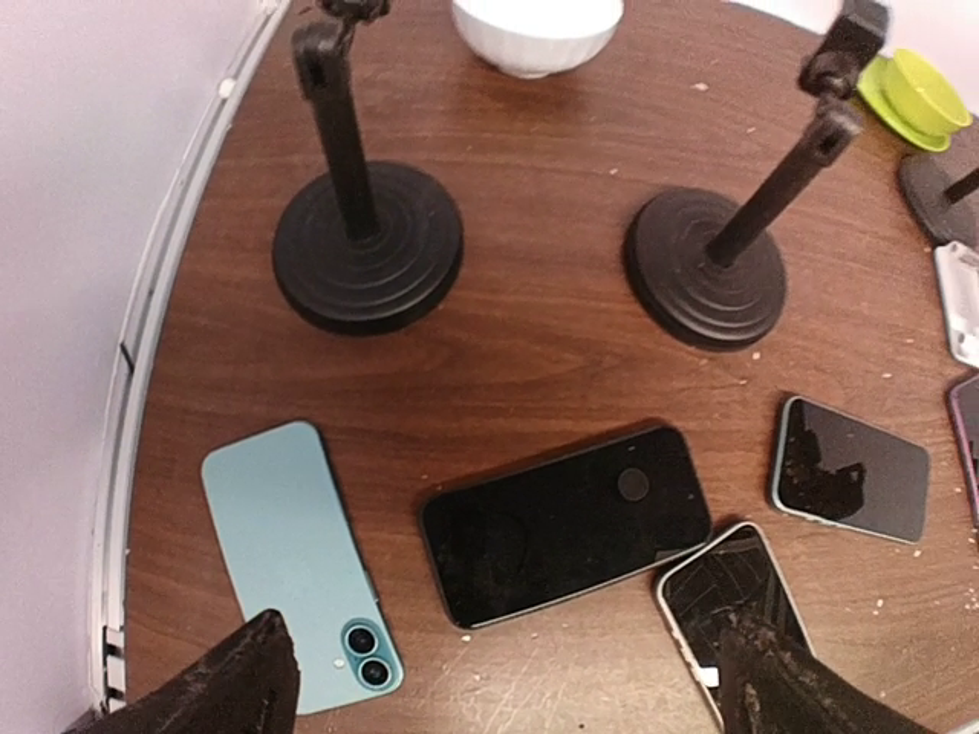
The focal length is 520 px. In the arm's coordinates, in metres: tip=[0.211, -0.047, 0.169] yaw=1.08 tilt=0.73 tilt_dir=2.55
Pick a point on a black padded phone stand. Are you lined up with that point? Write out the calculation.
Black padded phone stand: at (705, 271)
Spot straight below the gripper: (479, 582)
Offset right in the image ~ 0.132 m
Offset up in the image ~ 0.171 m
Image right, in the arm's axes = (cos(yaw), sin(yaw)) = (cos(1.08), sin(1.08)) = (0.471, 0.882)
Image up, in the arm's axes = (-sin(yaw), cos(yaw)) = (-0.882, 0.471)
Move = offset right * image right + offset up * image up = 0.132 * (0.471, 0.882) + 0.171 * (-0.882, 0.471) = (-0.089, 0.197) m
New position = tip + move = (0.211, -0.047) + (-0.089, 0.197) = (0.122, 0.150) m
Distance to move = sqrt((-0.089)**2 + 0.197**2) = 0.216 m
Lined up (within 0.02 m)? 0.216 >= 0.02, so no
